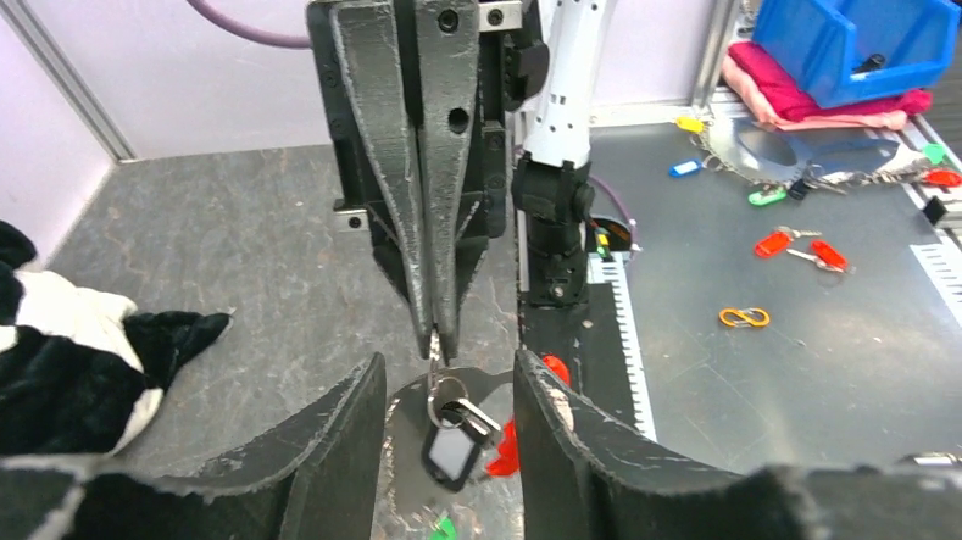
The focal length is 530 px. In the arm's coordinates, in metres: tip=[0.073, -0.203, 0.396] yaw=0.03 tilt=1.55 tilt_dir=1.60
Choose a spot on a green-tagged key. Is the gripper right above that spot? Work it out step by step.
Green-tagged key: at (443, 539)
Where the gripper would land: below the image
Gap right in the image ≈ -0.060 m
Gap up in the image ≈ 0.043 m
Image right, in the arm's axes = (cos(yaw), sin(yaw)) = (cos(0.03), sin(0.03)) = (1.000, 0.030)
Image up, in the arm's axes = (-sin(yaw), cos(yaw)) = (-0.030, 1.000)
Move = gap right * image right + gap up * image up = -0.060 * (1.000, 0.030) + 0.043 * (-0.030, 1.000) = (-0.061, 0.041) m
New position = tip + move = (0.073, -0.203) + (-0.061, 0.041) = (0.012, -0.162) m
Distance to move = sqrt((-0.061)^2 + 0.041^2) = 0.073 m
Lined up (within 0.02 m)? 0.073 >= 0.02, so no
